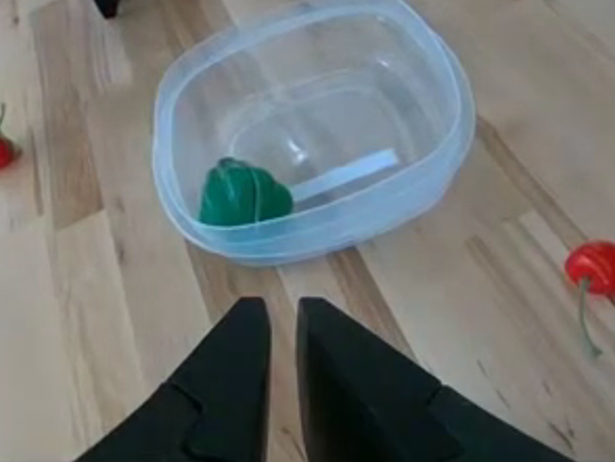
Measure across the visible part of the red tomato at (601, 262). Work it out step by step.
Real span ≈ 2.2 cm
Opposite edges: (588, 286), (613, 243)
Span in the image = √((613 − 588)² + (286 − 243)²) = 50 px
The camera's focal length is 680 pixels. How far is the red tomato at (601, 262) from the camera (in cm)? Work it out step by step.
Distance from the camera = focal length × real span / span in the image = 680 × 2.2 / 50 = 29.9 cm
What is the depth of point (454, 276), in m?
0.329
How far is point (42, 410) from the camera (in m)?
0.364
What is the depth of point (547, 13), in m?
0.411
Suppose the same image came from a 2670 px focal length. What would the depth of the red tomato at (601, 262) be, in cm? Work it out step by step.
Distance from the camera = focal length × real span / span in the image = 2670 × 2.2 / 50 = 117.5 cm
